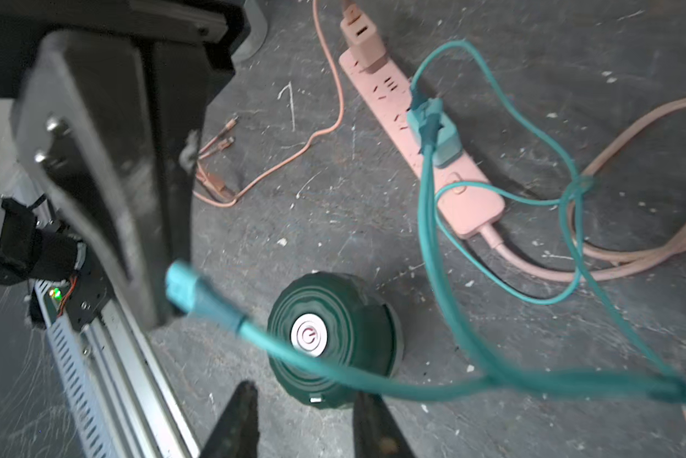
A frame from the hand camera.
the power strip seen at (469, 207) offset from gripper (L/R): Right: 13.1 centimeters.
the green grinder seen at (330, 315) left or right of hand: Right.
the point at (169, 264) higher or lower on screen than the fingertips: Higher.
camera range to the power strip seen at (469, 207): 30.9 centimeters.
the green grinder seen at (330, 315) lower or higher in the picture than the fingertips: Higher.
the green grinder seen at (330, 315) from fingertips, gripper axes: Right: 1.2 centimeters, down: 9.2 centimeters and forward: 12.0 centimeters.
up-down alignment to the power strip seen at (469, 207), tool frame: Down: 6.5 centimeters.
